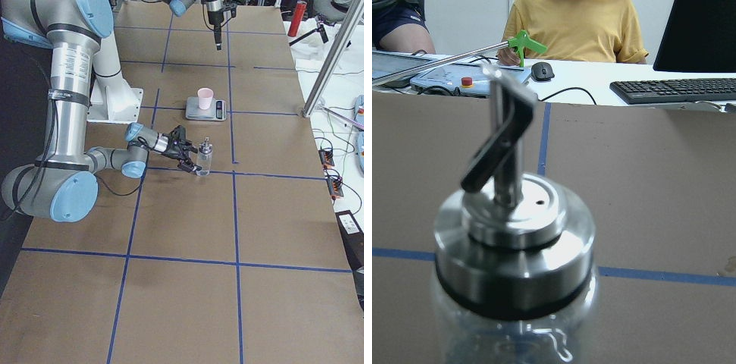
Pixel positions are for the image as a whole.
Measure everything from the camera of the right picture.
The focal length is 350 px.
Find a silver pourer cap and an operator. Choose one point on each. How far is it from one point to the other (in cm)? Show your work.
Silver pourer cap: at (513, 220), depth ≈ 10.1 cm
Operator: at (573, 26), depth ≈ 131.3 cm
Difference across the image ≈ 62.3 cm
Depth difference = 131.3 - 10.1 = 121.2 cm
Straight-line distance = sqrt(difference across the image^2 + depth difference^2) = sqrt(62.3^2 + 121.2^2) = 136.3 cm
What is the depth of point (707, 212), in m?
0.38
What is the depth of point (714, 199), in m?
0.41
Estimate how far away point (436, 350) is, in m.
0.24
